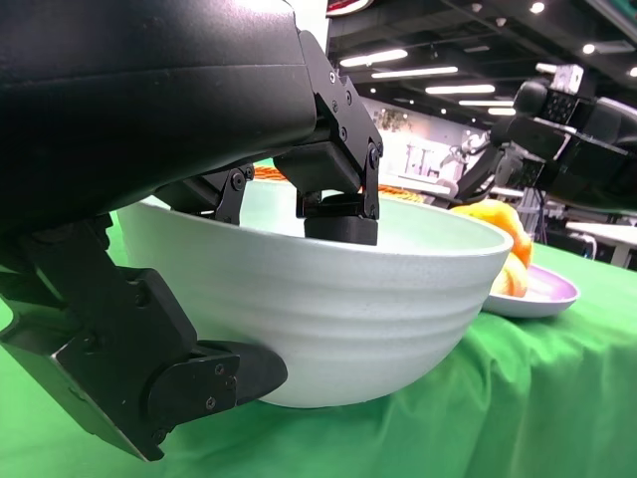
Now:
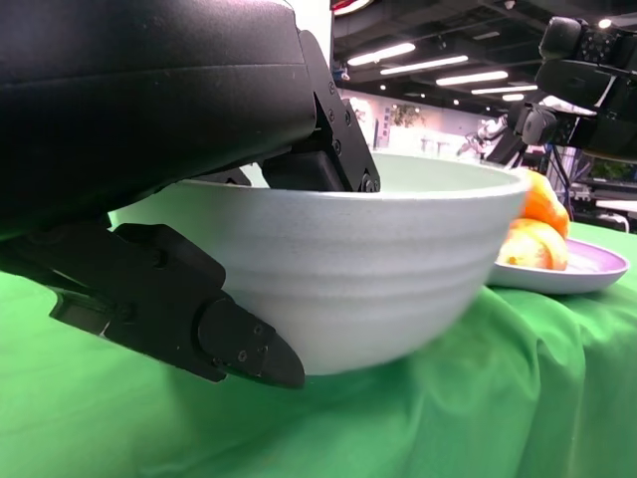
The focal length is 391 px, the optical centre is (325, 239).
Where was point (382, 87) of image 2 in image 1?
[372, 90]
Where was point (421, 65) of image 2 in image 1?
[412, 72]
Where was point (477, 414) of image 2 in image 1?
[436, 421]
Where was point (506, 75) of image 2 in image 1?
[493, 89]
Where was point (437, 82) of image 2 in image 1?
[426, 90]
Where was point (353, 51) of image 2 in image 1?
[346, 52]
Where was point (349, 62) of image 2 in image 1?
[342, 63]
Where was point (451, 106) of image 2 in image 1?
[438, 114]
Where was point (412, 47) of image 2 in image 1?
[404, 53]
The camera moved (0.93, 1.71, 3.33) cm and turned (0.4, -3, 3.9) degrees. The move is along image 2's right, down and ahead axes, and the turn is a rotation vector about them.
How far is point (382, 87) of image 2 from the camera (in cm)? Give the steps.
Same point in image 1: (372, 90)
Lens distortion: small
Corrected for the turn = (372, 90) rotated by (-0.4, 3, -3.9) degrees = (383, 89)
Shift in y = 89 - 87 = 2 px, too small to triangulate
Estimated depth ≈ 635.5 cm
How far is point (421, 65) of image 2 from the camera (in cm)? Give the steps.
Same point in image 1: (412, 72)
Lens distortion: small
Corrected for the turn = (412, 72) rotated by (-0.4, 3, -3.9) degrees = (422, 67)
Shift in y = 67 - 65 = 2 px, too small to triangulate
Estimated depth ≈ 608.9 cm
